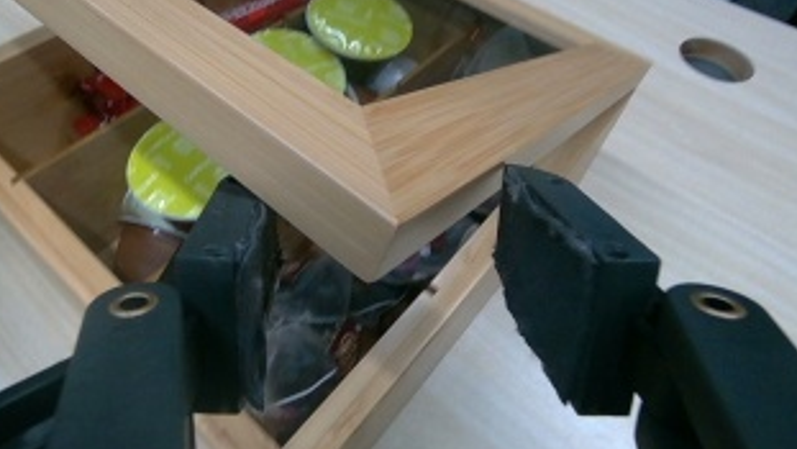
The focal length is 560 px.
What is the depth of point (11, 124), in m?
0.268
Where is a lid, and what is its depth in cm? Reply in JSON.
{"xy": [357, 21], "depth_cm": 27.7}
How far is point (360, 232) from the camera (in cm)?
8.4
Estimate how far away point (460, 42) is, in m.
0.273
